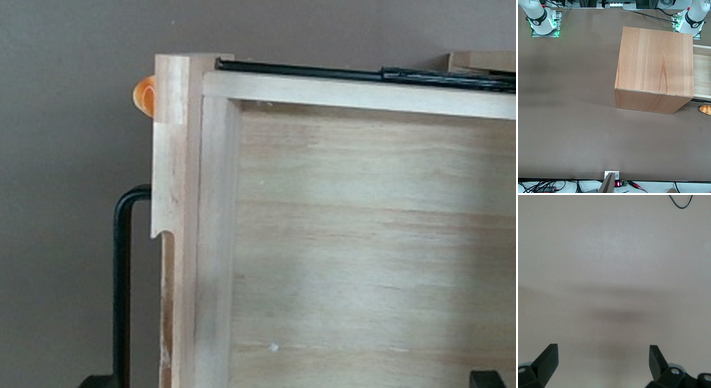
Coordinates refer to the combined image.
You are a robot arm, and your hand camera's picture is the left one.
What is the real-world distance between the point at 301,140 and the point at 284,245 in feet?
0.24

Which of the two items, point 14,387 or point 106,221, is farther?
point 14,387

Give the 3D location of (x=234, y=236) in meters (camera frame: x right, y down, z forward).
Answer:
(-0.014, 0.029, 0.411)

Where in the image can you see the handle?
(124, 309)

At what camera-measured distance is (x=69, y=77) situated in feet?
2.01

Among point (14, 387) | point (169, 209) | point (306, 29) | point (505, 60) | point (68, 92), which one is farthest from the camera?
point (14, 387)

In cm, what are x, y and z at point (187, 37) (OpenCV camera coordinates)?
(-6.8, -15.5, 59.2)

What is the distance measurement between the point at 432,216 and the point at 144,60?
0.34 metres

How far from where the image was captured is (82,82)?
61.3 centimetres

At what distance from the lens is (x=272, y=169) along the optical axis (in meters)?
0.40

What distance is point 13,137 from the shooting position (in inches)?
24.92

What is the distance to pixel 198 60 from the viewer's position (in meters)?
0.30

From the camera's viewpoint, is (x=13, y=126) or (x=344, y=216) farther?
(x=13, y=126)

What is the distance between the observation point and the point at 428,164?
0.39m

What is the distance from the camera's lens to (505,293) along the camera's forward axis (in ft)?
1.32

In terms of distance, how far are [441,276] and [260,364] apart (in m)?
0.14

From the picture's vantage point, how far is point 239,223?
0.41m

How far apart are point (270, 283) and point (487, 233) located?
15.4 centimetres
